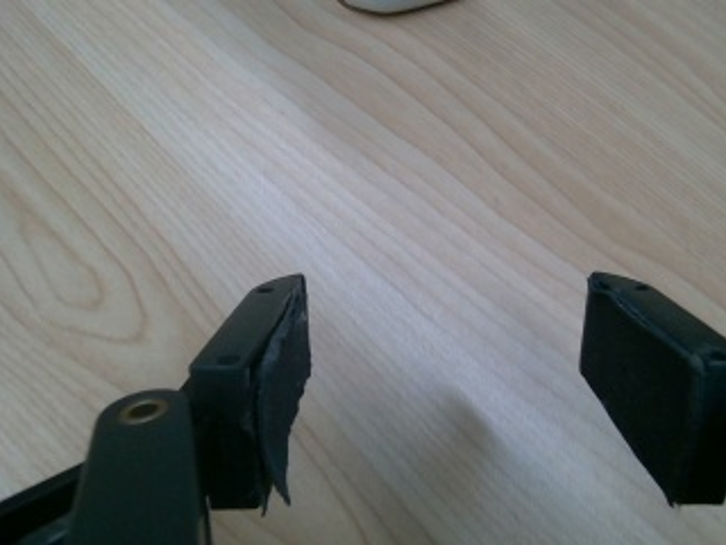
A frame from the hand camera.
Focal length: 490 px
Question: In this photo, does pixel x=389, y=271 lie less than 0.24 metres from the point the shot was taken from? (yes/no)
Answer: yes

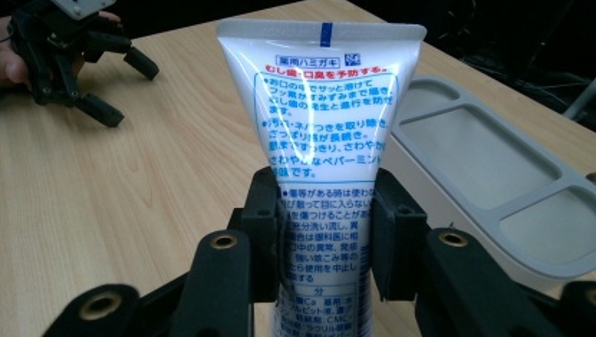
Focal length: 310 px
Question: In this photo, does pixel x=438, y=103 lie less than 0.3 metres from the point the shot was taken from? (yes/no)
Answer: yes

